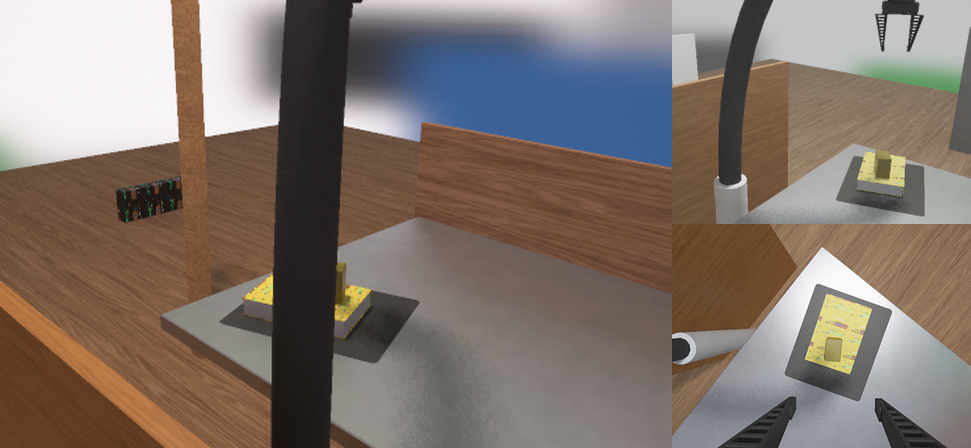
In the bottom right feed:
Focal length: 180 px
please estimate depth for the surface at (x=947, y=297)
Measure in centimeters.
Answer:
Roughly 133 centimeters from the viewpoint.
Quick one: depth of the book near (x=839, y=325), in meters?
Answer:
The book near (x=839, y=325) sits about 0.49 meters away.
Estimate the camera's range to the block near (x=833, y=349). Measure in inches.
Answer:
17 inches or so.
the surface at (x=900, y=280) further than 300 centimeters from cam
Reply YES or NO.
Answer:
NO
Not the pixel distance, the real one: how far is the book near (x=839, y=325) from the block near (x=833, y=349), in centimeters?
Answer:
~8 centimeters
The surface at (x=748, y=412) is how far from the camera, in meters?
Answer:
Depth: 0.56 meters.
